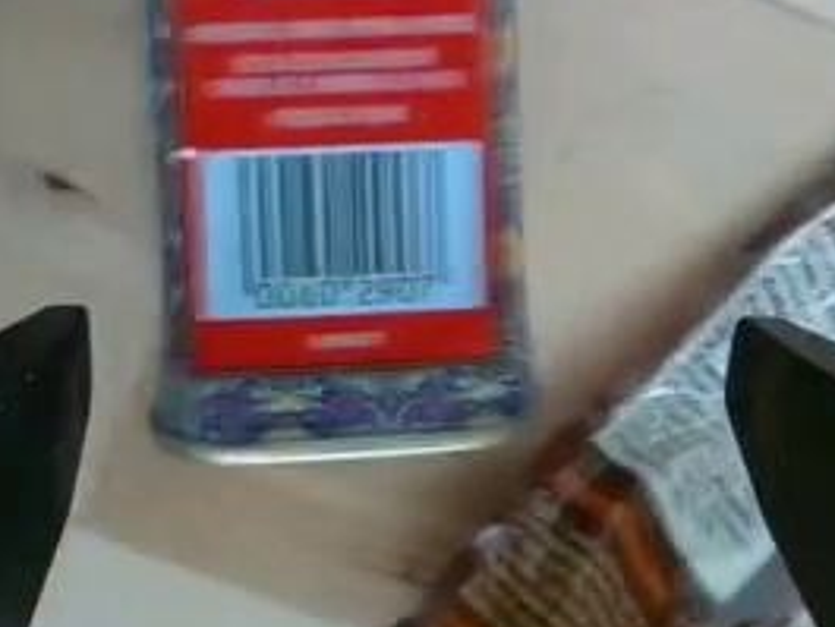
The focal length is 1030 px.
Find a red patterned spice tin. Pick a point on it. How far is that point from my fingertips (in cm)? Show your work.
Where the fingertips would meet: pixel (422, 355), depth ≈ 10.9 cm
Red patterned spice tin: pixel (329, 83), depth ≈ 10.8 cm
Forward = object depth - fingertip depth = 10.8 - 10.9 = -0.1 cm
Right of the fingertips ≈ -1.0 cm
Down from the fingertips ≈ -2.9 cm
Straight-line distance = sqrt(forward^2 + right^2 + down^2) = sqrt((-0.1)^2 + (-1.0)^2 + (-2.9)^2) = 3.1 cm
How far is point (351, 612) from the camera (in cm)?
18.7
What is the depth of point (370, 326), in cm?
10.9
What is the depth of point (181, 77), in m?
0.108
